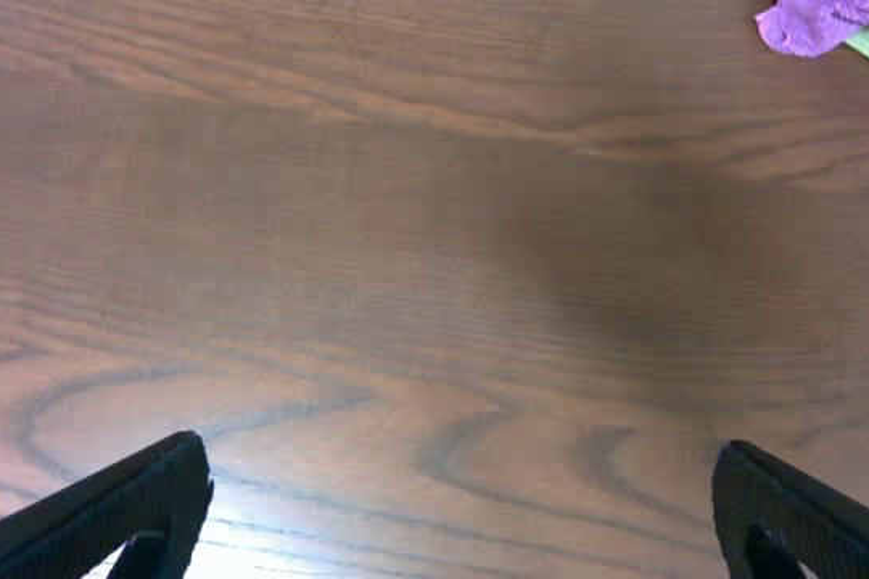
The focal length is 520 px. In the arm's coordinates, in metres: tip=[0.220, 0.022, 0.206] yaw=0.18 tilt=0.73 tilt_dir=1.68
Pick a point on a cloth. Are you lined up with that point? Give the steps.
Cloth: pixel (805, 26)
Where the gripper would land if it went straight down: (433, 457)
Gap right in the picture: about 0.264 m
Gap up in the picture: about 0.302 m
Picture right, in the arm's axes = (cos(yaw), sin(yaw)) = (cos(0.18), sin(0.18)) = (0.984, 0.179)
Picture up, in the arm's axes = (-sin(yaw), cos(yaw)) = (-0.179, 0.984)
Move = gap right * picture right + gap up * picture up = 0.264 * (0.984, 0.179) + 0.302 * (-0.179, 0.984) = (0.206, 0.344) m
Target = tip + move = (0.220, 0.022) + (0.206, 0.344) = (0.426, 0.366) m
Length of the move = sqrt(0.206^2 + 0.344^2) = 0.401 m
Lined up (within 0.02 m)? 0.401 >= 0.02, so no
